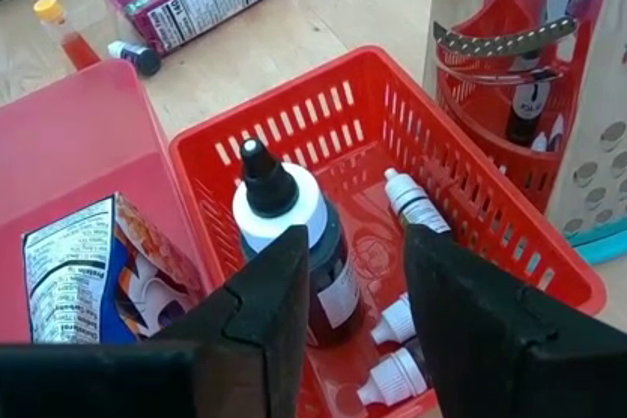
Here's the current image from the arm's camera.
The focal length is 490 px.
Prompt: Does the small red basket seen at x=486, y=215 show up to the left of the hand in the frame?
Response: no

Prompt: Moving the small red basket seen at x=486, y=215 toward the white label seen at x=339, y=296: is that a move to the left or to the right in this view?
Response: left

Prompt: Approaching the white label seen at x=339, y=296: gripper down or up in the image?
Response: down

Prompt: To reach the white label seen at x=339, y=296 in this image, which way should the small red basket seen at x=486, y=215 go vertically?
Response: down

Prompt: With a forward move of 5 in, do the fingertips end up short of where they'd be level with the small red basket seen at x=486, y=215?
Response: no

